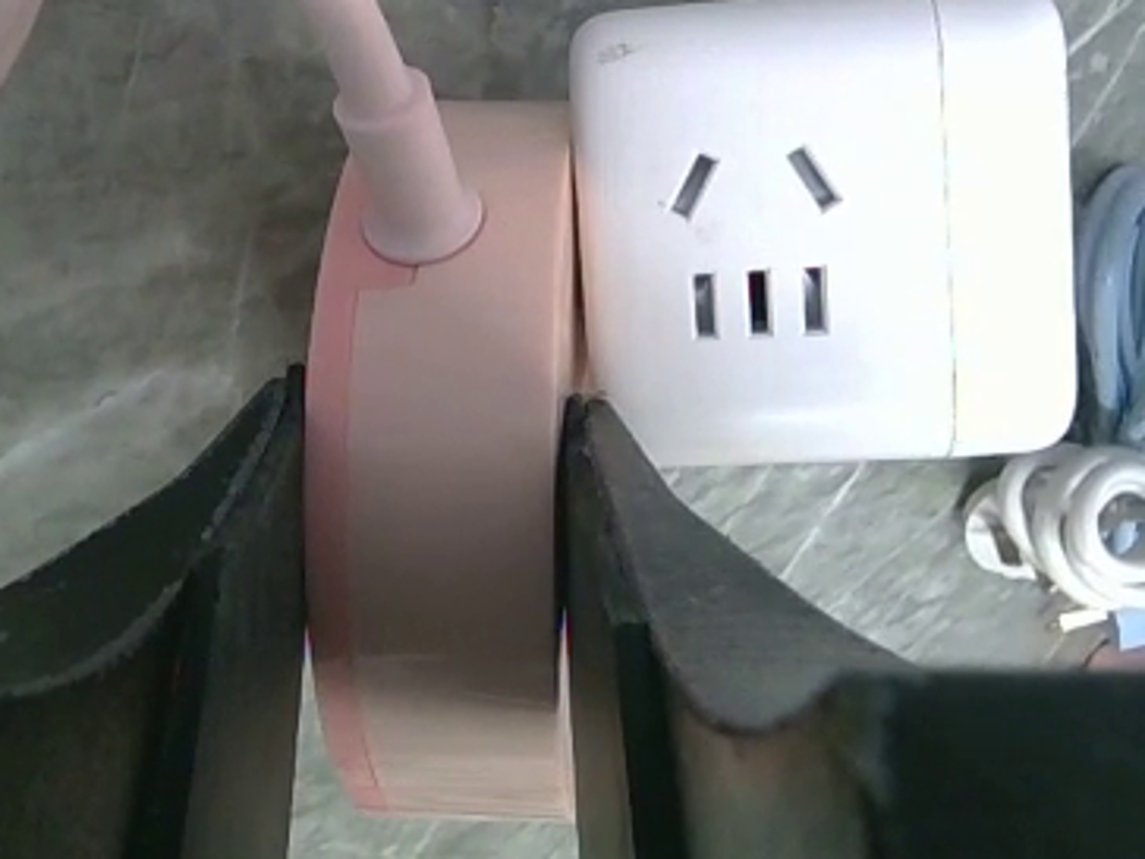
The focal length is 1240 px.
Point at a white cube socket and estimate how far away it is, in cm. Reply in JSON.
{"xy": [822, 184], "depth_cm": 14.2}
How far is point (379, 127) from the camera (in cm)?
12.7
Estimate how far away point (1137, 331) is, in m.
0.36
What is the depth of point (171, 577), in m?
0.09
